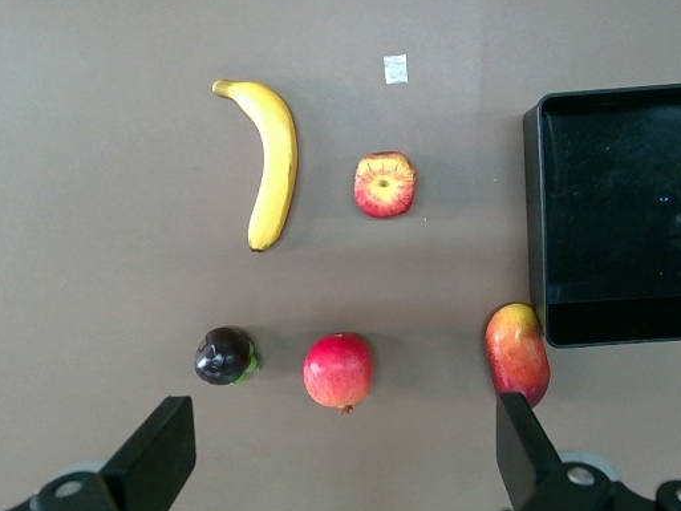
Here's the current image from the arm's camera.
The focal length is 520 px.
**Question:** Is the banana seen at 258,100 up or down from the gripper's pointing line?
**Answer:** up

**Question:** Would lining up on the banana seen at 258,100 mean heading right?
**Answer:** no

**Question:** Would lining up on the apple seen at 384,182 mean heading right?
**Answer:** yes

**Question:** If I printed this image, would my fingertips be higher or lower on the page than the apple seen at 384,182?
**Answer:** lower

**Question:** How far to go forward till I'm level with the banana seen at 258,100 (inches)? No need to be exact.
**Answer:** 15 inches

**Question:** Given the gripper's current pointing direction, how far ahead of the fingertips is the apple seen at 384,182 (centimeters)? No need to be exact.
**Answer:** 36 centimeters

